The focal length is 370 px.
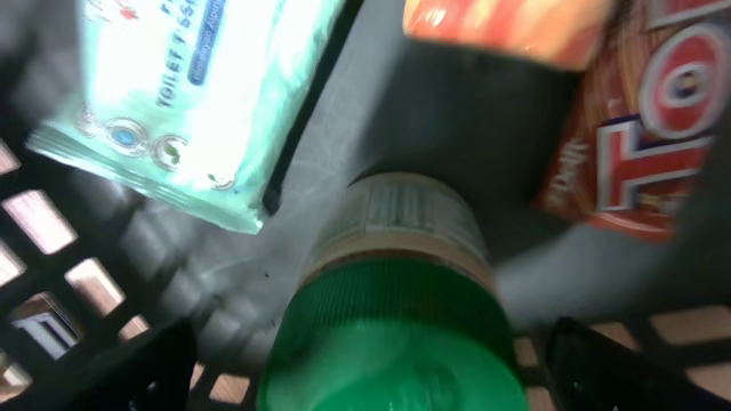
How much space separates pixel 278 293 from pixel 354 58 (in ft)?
0.386

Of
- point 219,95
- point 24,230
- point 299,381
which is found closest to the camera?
point 299,381

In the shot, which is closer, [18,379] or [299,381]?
[299,381]

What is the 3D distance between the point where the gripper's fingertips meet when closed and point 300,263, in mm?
86

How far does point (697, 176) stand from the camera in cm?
13.3

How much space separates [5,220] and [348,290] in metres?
0.142

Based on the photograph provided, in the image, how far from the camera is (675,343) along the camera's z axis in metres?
0.138

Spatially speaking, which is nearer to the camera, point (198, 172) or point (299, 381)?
point (299, 381)

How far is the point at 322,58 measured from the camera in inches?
5.18

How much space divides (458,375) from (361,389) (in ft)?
0.065

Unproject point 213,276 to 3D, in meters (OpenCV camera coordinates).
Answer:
(-0.078, 0.036, 0.185)

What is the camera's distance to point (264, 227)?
169 millimetres

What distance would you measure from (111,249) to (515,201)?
18.0 cm

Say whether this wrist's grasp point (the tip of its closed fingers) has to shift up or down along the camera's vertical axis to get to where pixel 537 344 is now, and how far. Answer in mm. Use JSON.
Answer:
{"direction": "down", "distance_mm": 25}

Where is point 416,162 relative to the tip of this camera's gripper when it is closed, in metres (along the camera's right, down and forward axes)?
(0.020, -0.051, 0.051)

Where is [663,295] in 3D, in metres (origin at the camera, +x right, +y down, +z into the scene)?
(0.124, 0.038, 0.154)

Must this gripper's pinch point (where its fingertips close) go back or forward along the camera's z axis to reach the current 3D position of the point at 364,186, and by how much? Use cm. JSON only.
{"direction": "forward", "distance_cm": 4.6}

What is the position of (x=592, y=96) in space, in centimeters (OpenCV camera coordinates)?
(7.3, -3.5, 11.9)

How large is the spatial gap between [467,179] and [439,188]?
0.015 m

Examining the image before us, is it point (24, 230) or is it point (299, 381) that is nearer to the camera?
point (299, 381)

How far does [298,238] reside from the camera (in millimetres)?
169

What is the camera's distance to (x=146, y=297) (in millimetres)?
181

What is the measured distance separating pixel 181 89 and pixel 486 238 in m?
0.127

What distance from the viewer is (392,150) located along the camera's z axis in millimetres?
145

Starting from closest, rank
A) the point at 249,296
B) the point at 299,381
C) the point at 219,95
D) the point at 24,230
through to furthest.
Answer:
the point at 299,381 → the point at 219,95 → the point at 24,230 → the point at 249,296

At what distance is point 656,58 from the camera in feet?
0.352

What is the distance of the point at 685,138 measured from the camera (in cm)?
11.5
